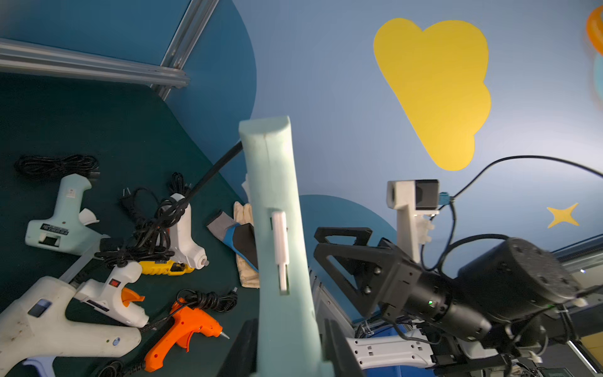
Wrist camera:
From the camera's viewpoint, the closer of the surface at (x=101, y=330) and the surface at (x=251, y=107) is the surface at (x=101, y=330).
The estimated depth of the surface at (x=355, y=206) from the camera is 62.4 centimetres.
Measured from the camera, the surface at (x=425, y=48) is 44.6 centimetres away.
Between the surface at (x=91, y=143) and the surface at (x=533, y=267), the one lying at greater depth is the surface at (x=91, y=143).
